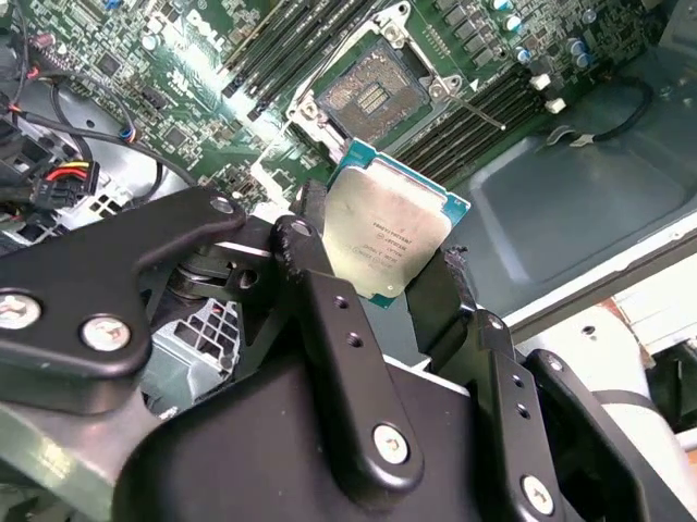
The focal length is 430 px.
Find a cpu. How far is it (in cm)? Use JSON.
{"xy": [394, 223], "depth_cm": 14.3}
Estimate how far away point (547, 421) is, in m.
0.105
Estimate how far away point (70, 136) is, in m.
0.287
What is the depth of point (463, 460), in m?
0.075
